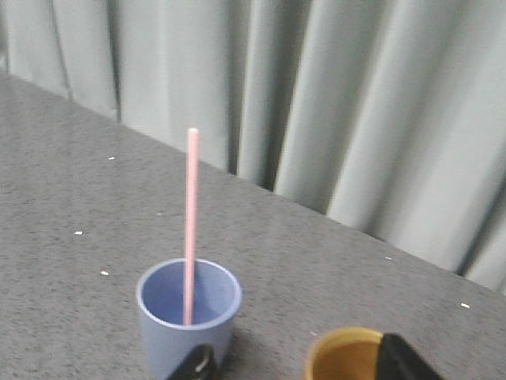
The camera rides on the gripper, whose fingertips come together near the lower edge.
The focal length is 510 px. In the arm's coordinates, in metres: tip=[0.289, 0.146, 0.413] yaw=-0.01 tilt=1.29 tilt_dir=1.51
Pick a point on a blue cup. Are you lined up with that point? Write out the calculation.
Blue cup: at (169, 340)
Where the gripper would land if lowered straight down: below the picture
Gap right in the picture: about -0.070 m
Gap up in the picture: about 0.186 m
Picture right, in the arm's axes = (cos(yaw), sin(yaw)) = (cos(-0.01), sin(-0.01)) = (1.000, -0.010)
Picture up, in the arm's axes = (-sin(yaw), cos(yaw)) = (0.010, 1.000)
Move = gap right * picture right + gap up * picture up = -0.070 * (1.000, -0.010) + 0.186 * (0.010, 1.000) = (-0.068, 0.187) m
Goal = tip + move = (0.289, 0.146) + (-0.068, 0.187) = (0.221, 0.333) m
Distance to move = sqrt((-0.068)^2 + 0.187^2) = 0.199 m
Lined up (within 0.02 m)? 0.199 >= 0.02, so no
